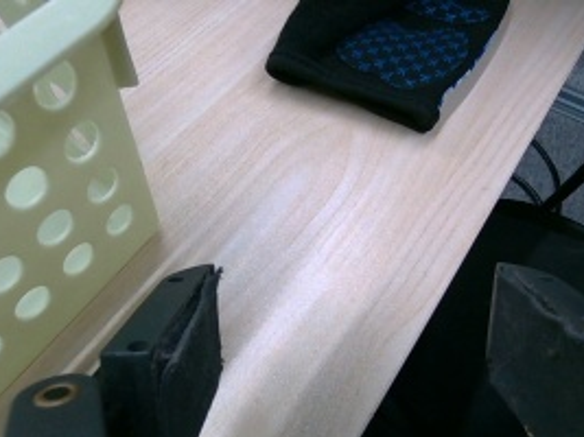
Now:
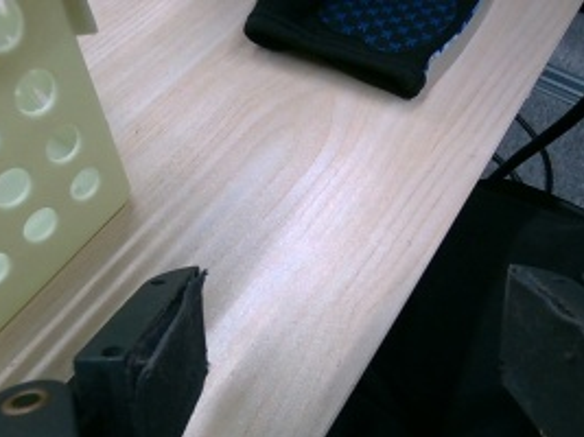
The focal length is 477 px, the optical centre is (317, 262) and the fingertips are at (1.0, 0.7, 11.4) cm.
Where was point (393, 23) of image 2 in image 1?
[408, 60]
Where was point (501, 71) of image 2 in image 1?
[513, 104]
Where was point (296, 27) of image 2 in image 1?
[315, 65]
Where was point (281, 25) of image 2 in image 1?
[301, 63]
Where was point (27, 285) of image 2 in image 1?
[64, 314]
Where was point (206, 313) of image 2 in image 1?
[228, 336]
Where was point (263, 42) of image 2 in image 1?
[282, 77]
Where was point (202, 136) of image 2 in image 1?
[226, 169]
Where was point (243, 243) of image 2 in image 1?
[266, 274]
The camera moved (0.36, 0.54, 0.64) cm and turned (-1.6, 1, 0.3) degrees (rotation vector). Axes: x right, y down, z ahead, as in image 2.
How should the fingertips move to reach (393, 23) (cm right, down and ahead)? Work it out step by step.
In image 1: (408, 60)
Lens distortion: small
Without the rotation = (408, 60) rotated by (1.6, -1, -0.3) degrees = (399, 44)
Parallax in y = 44 - 23 = 21 px
Pixels from centre = 44 - 262 = -218 px
Depth = (focal length * move down - pixels from centre * move ahead) / parallax = (477 * 0.54 - (-218) * 0.64) / 21 = (257.58 - (-139.52)) / 21 = 397.1 / 21 = 18.9 cm
Right of the camera = (x - centre x) * depth / focal length = (393 - 317) * 18.9 / 477 = 3.0 cm
Down from the camera = (y - centre y) * depth / focal length = (23 - 262) * 18.9 / 477 = -9.5 cm
From the fingertips = (right, down, depth) - fingertips = (3.0, -9.5, 18.9) - (1.0, 0.7, 11.4) = (2.0, -10.2, 7.5) cm
Would closing now pinch that exact spot? no
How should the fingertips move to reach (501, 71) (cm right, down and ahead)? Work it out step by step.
In image 1: (513, 104)
Lens distortion: small, but the parallax is too slight for a reliable depth
Estimated depth ~ 18.9 cm
Right of the camera ~ 7.4 cm
Down from the camera ~ -7.7 cm
From the fingertips = (right, down, depth) - fingertips = (7.4, -7.7, 18.9) - (1.0, 0.7, 11.4) = (6.4, -8.4, 7.5) cm
Would closing now pinch that exact spot? no
